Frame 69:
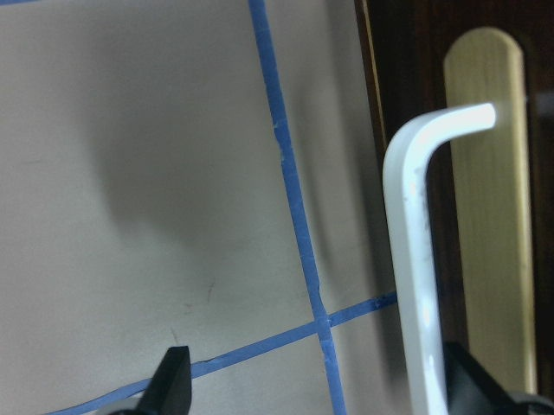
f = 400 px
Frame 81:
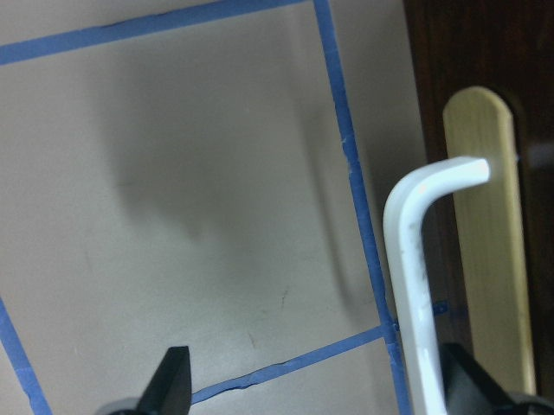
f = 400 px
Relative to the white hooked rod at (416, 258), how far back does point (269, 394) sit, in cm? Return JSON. {"result_cm": 11.6}
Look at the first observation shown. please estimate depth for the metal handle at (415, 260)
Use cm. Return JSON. {"result_cm": 14.7}
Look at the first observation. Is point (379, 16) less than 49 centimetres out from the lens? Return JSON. {"result": true}
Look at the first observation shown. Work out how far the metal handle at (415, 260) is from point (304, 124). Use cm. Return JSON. {"result_cm": 14.3}
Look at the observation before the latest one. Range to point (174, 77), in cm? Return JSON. {"result_cm": 23.8}
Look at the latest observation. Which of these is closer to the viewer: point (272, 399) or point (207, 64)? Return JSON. {"result": "point (207, 64)"}
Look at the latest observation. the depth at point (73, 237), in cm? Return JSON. {"result_cm": 24.4}
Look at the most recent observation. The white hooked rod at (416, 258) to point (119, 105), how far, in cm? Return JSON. {"result_cm": 18.6}
